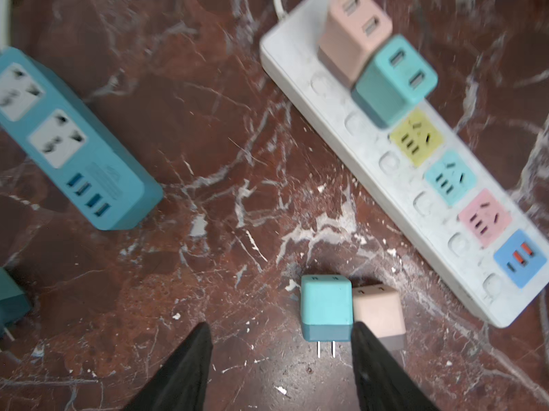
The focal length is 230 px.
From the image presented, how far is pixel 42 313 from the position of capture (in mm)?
214

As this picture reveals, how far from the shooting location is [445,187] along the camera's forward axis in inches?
7.37

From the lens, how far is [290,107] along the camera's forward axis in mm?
222

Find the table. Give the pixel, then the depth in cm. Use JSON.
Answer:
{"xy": [203, 141], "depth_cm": 22.1}

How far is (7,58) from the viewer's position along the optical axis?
0.193 m

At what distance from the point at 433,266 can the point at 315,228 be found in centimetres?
11.0

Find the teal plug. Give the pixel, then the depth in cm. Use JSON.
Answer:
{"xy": [325, 308], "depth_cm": 18.7}

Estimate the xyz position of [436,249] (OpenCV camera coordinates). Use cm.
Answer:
(13.3, 3.3, 18.5)

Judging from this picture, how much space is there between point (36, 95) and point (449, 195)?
1.132ft

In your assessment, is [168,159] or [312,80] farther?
[168,159]

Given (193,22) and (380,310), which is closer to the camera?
(380,310)

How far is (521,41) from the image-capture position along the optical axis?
0.735 ft

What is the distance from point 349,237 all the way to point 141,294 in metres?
0.197

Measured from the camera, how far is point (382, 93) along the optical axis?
0.519 feet

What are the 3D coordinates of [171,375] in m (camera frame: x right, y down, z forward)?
(-0.029, 0.046, 0.067)

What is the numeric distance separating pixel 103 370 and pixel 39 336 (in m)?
0.063

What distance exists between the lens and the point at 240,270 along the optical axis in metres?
0.215

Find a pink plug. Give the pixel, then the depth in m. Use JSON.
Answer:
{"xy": [377, 313], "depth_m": 0.186}

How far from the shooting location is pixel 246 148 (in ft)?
0.722
